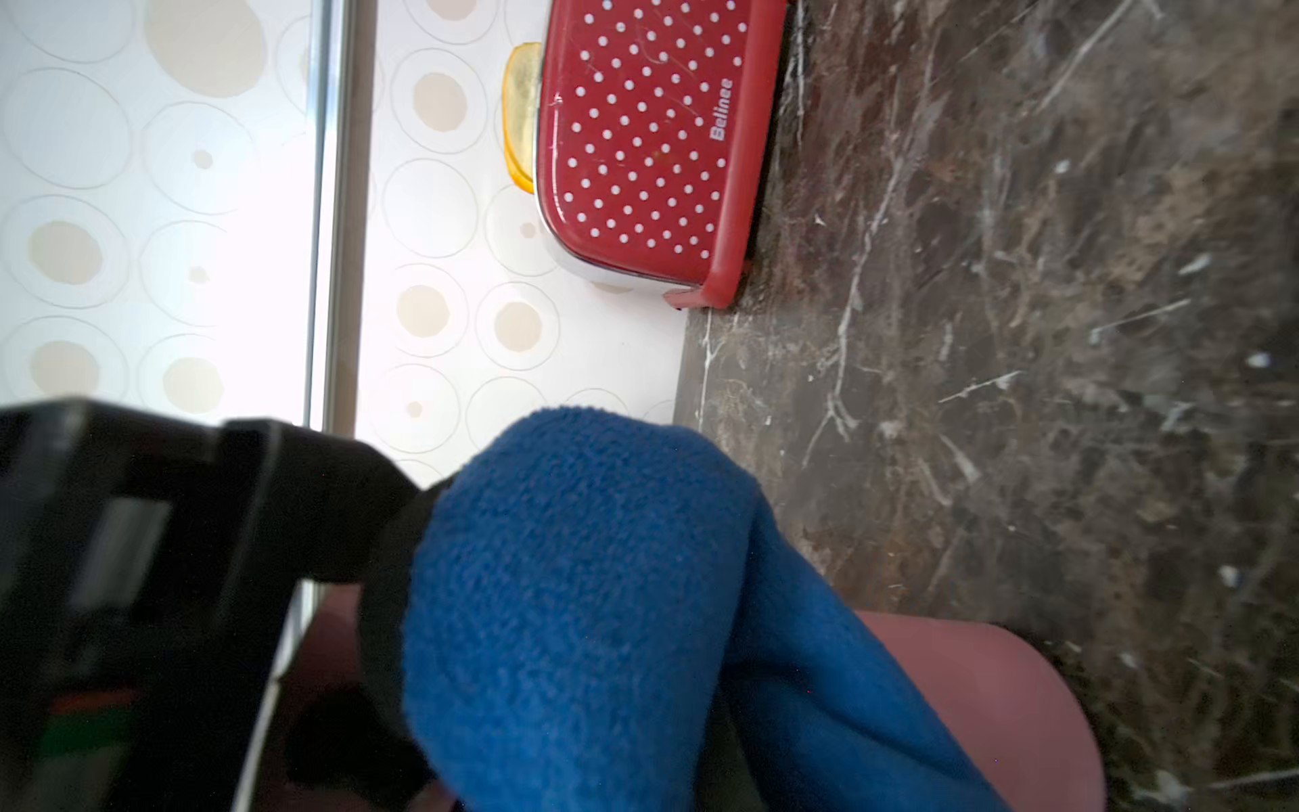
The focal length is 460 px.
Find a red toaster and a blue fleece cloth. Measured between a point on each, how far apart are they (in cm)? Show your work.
Red toaster: pixel (660, 72), depth ≈ 35.6 cm
Blue fleece cloth: pixel (611, 568), depth ≈ 5.9 cm
Difference in the image plane ≈ 26.4 cm
Depth difference = 35.6 - 5.9 = 29.7 cm
Total distance = sqrt(difference in the image plane^2 + depth difference^2) = sqrt(26.4^2 + 29.7^2) = 39.7 cm
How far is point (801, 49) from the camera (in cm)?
35.8
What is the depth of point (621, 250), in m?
0.380
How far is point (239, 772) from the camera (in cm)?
5.6
